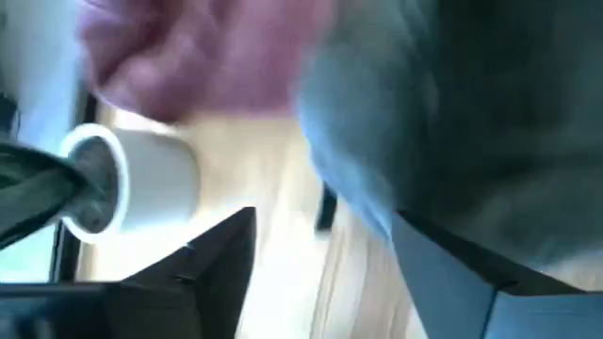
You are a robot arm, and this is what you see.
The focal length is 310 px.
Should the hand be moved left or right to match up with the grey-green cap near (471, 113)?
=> right
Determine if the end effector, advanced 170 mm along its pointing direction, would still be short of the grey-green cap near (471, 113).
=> no
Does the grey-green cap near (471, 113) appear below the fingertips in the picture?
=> no
